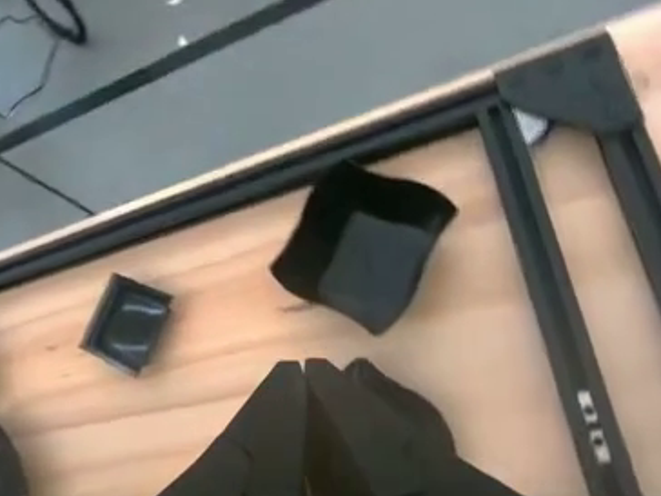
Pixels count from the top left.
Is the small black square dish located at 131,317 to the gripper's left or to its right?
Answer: left
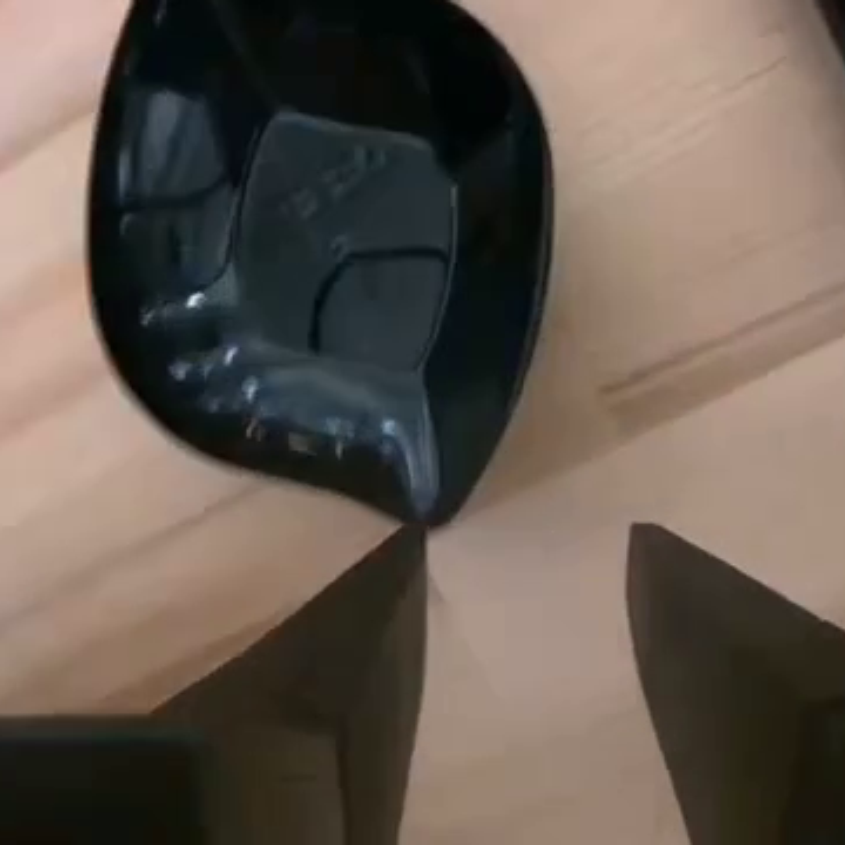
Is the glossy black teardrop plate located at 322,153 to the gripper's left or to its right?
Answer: left
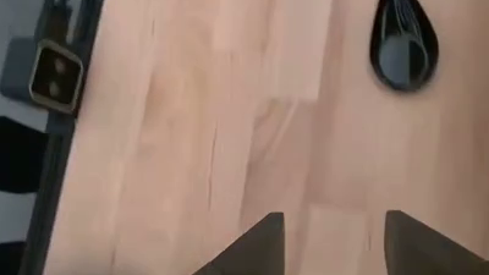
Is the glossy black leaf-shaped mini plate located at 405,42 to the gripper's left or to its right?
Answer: right
